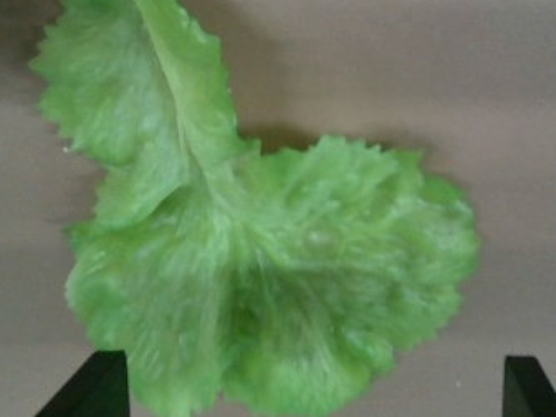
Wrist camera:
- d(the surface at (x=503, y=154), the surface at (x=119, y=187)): 0.12 meters.
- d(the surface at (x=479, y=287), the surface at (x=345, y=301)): 0.05 meters.
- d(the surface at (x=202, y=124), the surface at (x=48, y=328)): 0.10 meters.
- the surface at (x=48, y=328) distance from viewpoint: 0.23 meters.
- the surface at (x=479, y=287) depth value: 0.21 meters.
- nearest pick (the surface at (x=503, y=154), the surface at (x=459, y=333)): The surface at (x=503, y=154).
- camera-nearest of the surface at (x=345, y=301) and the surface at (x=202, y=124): The surface at (x=202, y=124).
